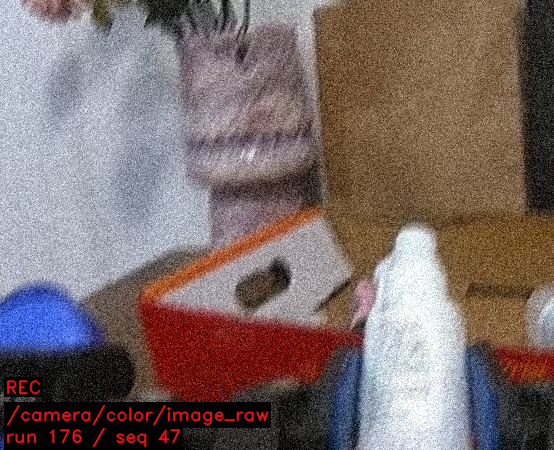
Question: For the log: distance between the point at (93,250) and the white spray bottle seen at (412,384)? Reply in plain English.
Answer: Around 785 mm.

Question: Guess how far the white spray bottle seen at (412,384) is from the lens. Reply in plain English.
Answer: About 119 mm from the camera.

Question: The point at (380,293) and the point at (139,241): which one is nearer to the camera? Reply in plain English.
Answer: Closer: the point at (380,293)

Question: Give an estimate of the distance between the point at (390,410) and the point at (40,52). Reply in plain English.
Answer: ~837 mm

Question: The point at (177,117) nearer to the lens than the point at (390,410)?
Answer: No.

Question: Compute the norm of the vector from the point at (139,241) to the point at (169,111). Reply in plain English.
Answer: They're about 183 mm apart.

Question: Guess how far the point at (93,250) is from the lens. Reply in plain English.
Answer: The camera is 846 mm from the point at (93,250).

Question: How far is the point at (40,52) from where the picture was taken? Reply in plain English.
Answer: About 807 mm.

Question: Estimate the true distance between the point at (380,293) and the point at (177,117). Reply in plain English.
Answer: About 604 mm.

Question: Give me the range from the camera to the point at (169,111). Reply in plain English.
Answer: Its depth is about 725 mm.

